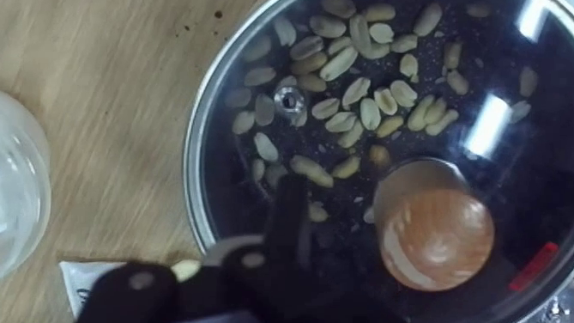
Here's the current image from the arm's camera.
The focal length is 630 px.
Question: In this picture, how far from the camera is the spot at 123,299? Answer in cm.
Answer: Around 10.7 centimeters

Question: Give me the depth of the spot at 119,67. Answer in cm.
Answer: Around 30.3 centimeters

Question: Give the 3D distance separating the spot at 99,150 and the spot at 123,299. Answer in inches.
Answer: Around 8.9 inches

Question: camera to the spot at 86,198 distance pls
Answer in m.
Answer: Around 0.331 meters

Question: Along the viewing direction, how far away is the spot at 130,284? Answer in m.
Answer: Around 0.110 meters

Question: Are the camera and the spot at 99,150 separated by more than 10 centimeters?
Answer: Yes

